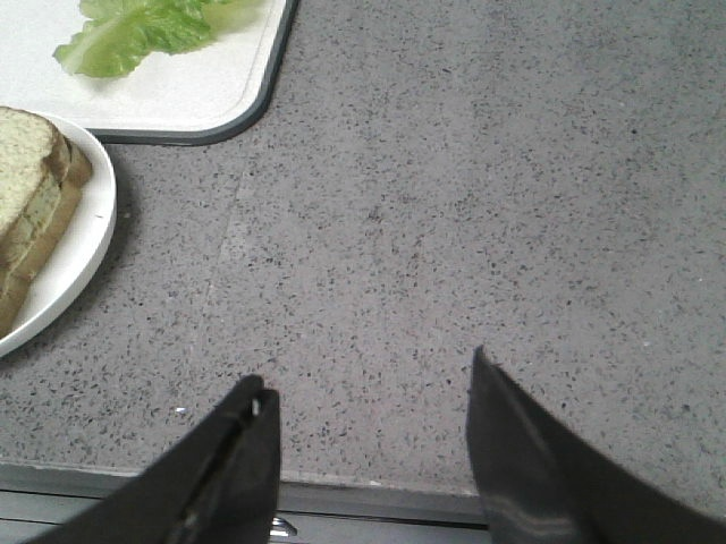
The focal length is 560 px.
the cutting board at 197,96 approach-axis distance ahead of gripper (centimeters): 29.1
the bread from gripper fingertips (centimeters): 26.4
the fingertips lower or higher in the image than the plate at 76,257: lower
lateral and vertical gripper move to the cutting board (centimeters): left 11.3, then up 4.1
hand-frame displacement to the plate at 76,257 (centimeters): left 16.0, then down 3.7, then forward 19.1
